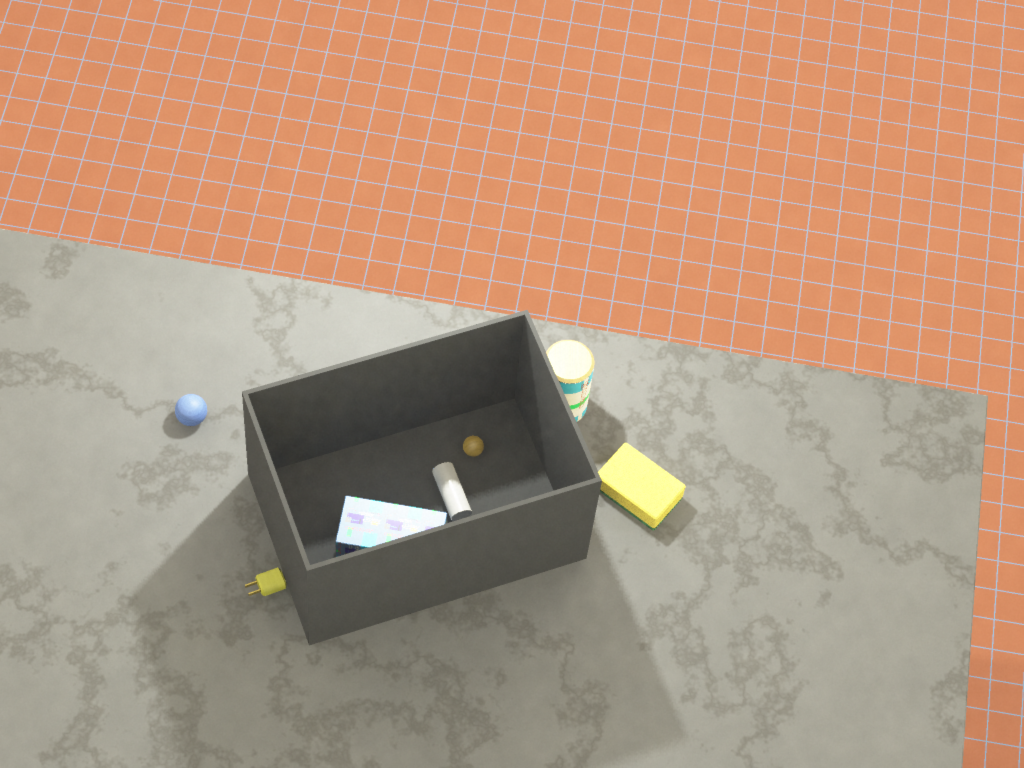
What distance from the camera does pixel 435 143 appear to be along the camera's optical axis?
438.1cm

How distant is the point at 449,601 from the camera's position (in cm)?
309.6

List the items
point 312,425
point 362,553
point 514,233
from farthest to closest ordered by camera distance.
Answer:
point 514,233, point 312,425, point 362,553

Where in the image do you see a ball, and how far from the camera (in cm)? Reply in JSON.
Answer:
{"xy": [191, 410], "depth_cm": 316.8}

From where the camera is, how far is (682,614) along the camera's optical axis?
310.7 centimetres

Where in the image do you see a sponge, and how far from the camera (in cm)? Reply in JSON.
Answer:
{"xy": [640, 486], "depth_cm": 315.7}

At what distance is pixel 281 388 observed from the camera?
2998 mm

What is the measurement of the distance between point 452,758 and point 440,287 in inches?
54.81

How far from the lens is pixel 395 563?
9.635 feet

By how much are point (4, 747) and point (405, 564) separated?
0.545m

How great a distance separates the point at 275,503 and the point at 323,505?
0.184 metres

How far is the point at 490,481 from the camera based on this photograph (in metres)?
3.184

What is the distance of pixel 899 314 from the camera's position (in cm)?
425.7

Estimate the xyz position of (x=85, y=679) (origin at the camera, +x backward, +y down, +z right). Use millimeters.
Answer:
(-3012, 371, -535)

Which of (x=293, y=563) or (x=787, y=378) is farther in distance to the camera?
(x=787, y=378)

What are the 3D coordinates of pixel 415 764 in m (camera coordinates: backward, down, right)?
(-2.983, 0.473, -0.120)

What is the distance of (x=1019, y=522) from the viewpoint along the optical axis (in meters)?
4.062

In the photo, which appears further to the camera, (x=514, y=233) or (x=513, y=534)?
(x=514, y=233)

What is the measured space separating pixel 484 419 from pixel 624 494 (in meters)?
0.224
